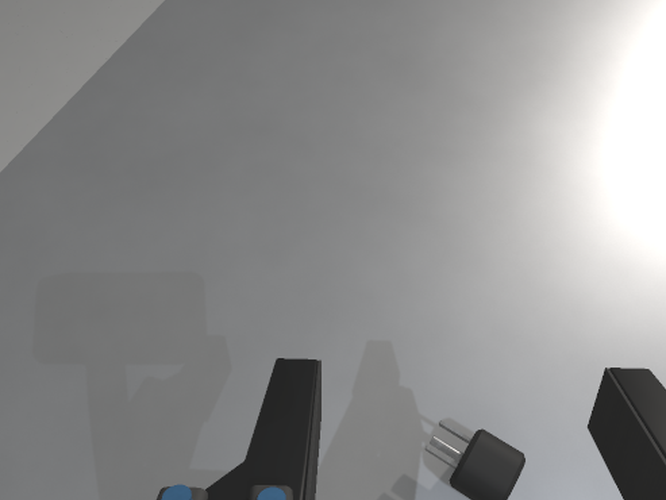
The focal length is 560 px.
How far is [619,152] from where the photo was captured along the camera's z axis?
336 mm

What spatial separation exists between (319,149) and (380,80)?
0.229ft

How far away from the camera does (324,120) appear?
373mm

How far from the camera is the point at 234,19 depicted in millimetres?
431

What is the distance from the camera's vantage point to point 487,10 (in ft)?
1.331

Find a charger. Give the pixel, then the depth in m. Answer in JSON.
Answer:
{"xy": [481, 466], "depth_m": 0.226}

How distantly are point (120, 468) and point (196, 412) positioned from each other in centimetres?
4.4

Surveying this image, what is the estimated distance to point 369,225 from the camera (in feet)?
1.087

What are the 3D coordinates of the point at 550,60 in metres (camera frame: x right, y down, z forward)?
(0.148, -0.129, 0.376)

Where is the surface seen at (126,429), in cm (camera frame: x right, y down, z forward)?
(-10.7, 9.3, 29.0)

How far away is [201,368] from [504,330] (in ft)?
0.534

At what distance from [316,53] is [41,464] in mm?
309

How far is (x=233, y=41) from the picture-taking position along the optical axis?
42.0 cm

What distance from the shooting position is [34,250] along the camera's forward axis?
1.148ft

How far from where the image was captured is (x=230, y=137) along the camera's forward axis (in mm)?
376
